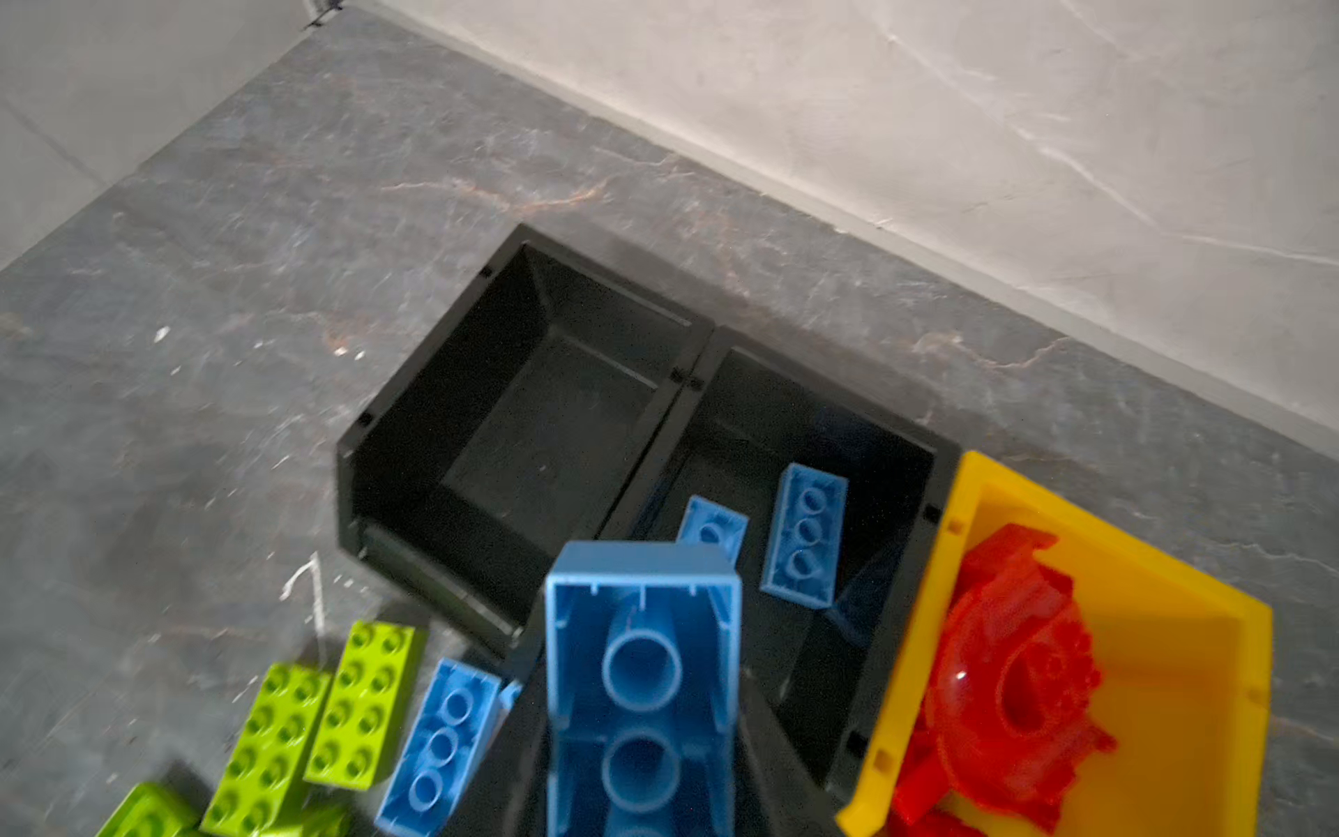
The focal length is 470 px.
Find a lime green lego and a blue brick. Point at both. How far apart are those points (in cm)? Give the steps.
Lime green lego: pixel (374, 678), depth ~ 22.5 cm
Blue brick: pixel (806, 513), depth ~ 24.8 cm
Difference in the image plane ~ 22.7 cm
Depth difference = 24.8 - 22.5 = 2.3 cm
Distance = sqrt(difference in the image plane**2 + depth difference**2) = sqrt(22.7**2 + 2.3**2) = 22.8 cm
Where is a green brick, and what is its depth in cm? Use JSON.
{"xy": [146, 806], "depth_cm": 21.8}
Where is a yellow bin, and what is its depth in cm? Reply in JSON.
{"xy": [1183, 640], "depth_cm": 19.6}
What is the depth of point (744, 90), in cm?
34.9
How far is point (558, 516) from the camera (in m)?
0.27
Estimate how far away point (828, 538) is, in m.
0.24
